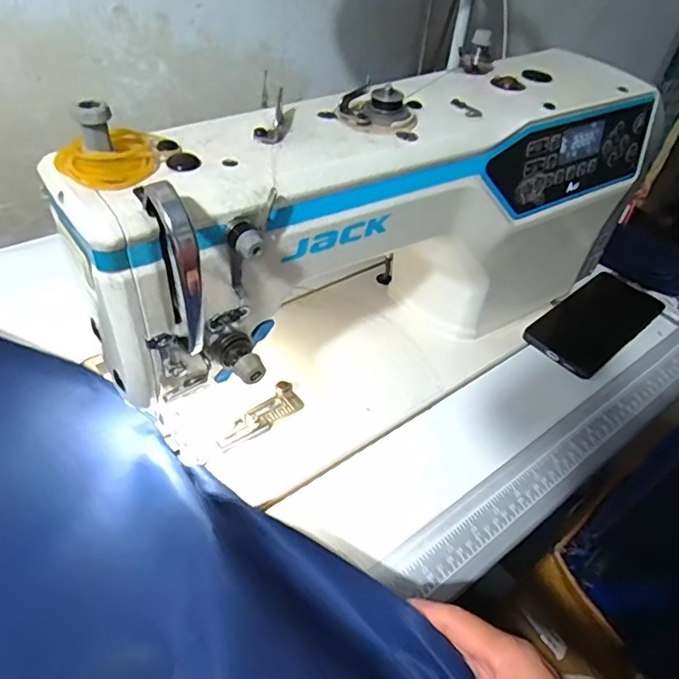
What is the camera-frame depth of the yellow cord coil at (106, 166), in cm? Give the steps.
Edges: (56, 169), (155, 141)
Actual size across the line of sight ≈ 5.2 cm
Size in the image = √((155 − 56)² + (169 − 141)²) = 103 px
Focal length ≈ 540 px
Depth = focal length × actual size / size in the image = 540 × 5.2 / 103 = 27.3 cm
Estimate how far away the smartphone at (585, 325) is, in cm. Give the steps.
Edges: (551, 360), (632, 286)
Actual size across the line of sight ≈ 11.1 cm
Size in the image = √((632 − 551)² + (360 − 286)²) = 110 px
Depth = focal length × actual size / size in the image = 540 × 11.1 / 110 = 54.5 cm
